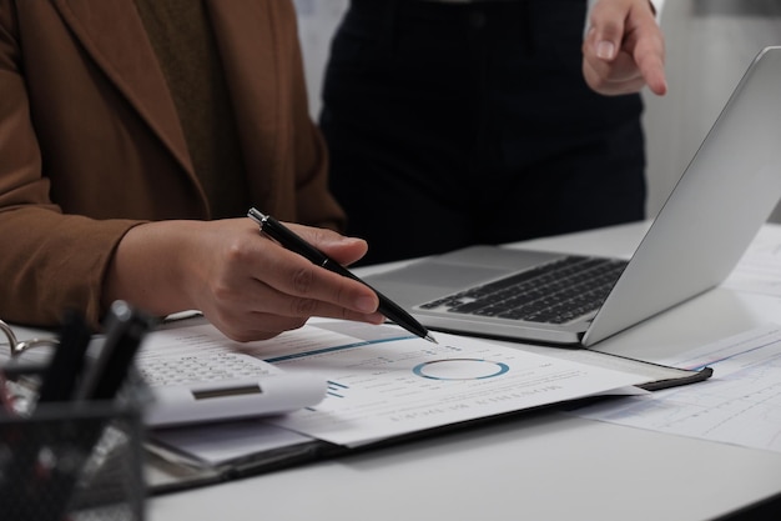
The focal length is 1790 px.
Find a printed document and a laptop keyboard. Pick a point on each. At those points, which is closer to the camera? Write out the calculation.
Printed document: pixel (407, 376), depth ≈ 101.6 cm
Laptop keyboard: pixel (539, 291), depth ≈ 124.8 cm
Depths: 101.6 < 124.8
Closer to the camera: printed document
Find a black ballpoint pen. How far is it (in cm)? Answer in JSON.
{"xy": [337, 269], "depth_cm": 106.2}
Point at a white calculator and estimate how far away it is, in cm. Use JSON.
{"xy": [221, 387], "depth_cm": 92.1}
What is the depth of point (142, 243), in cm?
114.5
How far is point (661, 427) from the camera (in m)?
0.96
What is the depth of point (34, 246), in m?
1.20
